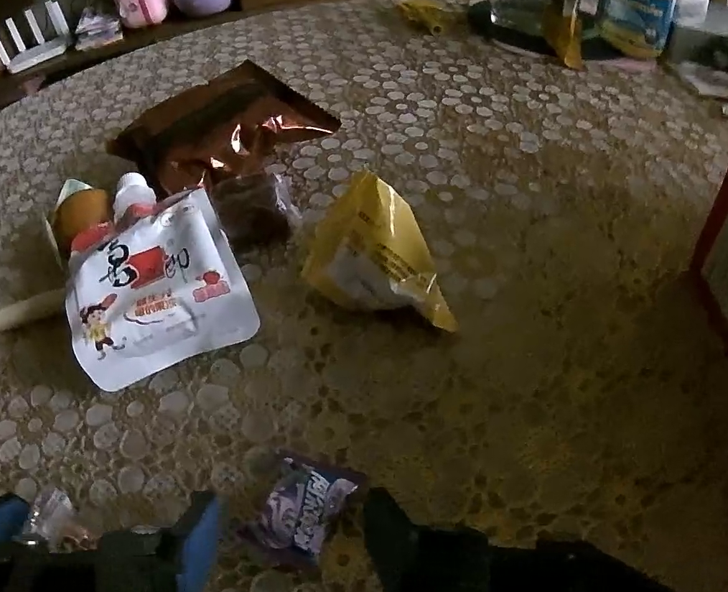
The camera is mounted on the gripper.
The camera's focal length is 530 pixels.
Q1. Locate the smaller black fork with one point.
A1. Not visible.

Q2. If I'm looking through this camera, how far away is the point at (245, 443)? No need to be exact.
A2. 18 centimetres.

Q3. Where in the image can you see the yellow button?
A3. No yellow button visible.

